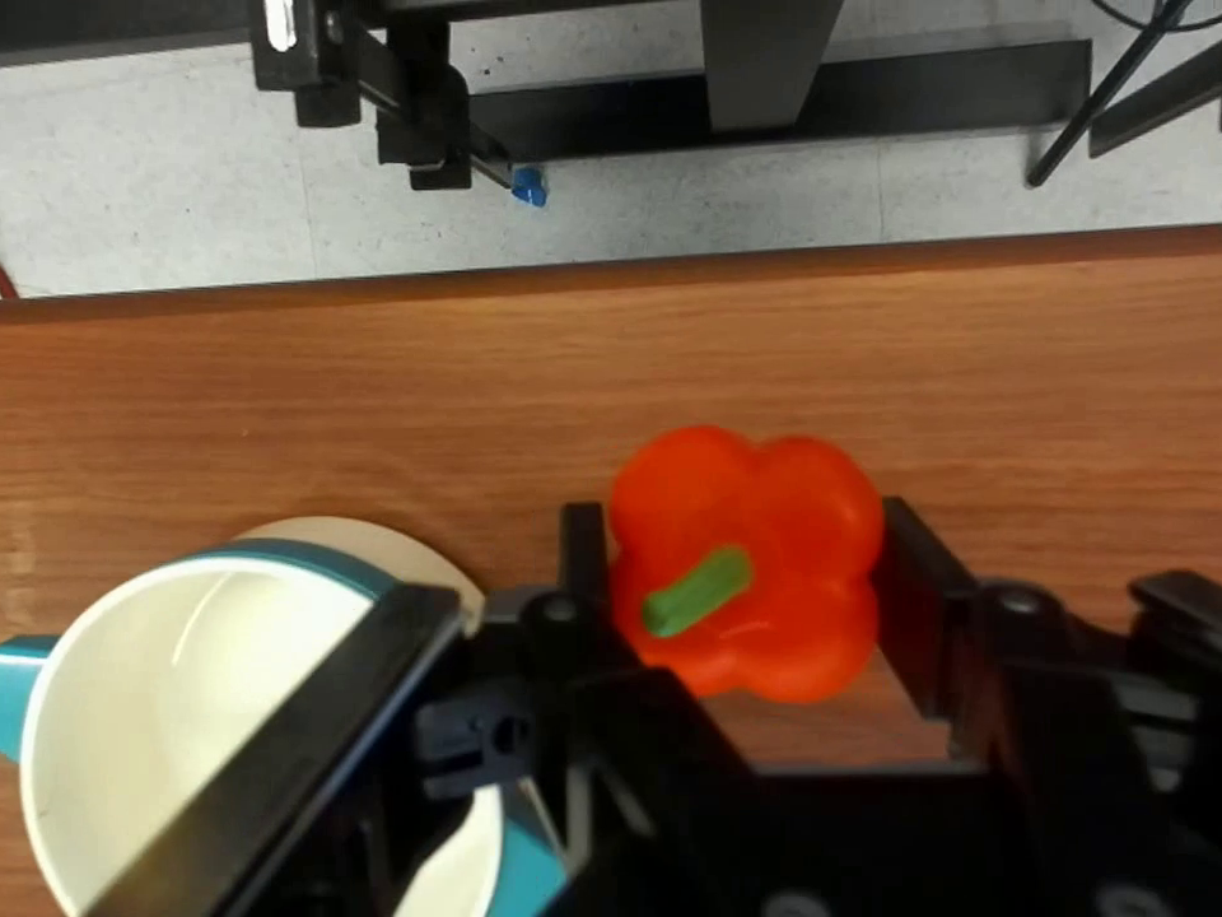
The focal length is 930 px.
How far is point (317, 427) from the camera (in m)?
0.283
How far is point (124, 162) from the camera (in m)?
1.046
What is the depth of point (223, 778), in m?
0.093
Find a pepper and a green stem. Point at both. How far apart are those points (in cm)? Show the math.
Pepper: pixel (744, 520), depth ~ 15.5 cm
Green stem: pixel (681, 603), depth ~ 14.1 cm
Difference in the image plane ~ 1.7 cm
Depth difference = 15.5 - 14.1 = 1.4 cm
Straight-line distance = sqrt(difference in the image plane**2 + depth difference**2) = sqrt(1.7**2 + 1.4**2) = 2.2 cm
